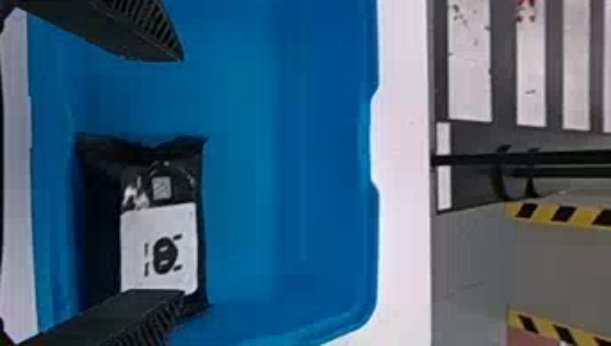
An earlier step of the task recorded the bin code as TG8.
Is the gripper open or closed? The gripper is open.
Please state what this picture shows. The picture shows a black packet with a white label lying in a blue bin, with the dark jaws of a gripper at the edge of the view.
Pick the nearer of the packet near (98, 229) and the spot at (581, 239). the packet near (98, 229)
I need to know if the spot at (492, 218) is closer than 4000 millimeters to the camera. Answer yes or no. yes
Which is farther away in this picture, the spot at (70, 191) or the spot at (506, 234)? the spot at (506, 234)
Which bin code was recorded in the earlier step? The recorded bin code was TG8.
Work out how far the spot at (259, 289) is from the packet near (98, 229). 148 millimeters
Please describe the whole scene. A blue bin with a pale rim holds a black packet bearing a white label with a dark printed design. Two dark, ridged gripper jaws extend into view from the left. To the right, outside the bin, there are grey surfaces, pale panels, a black bar and strips of yellow and black hazard marking.
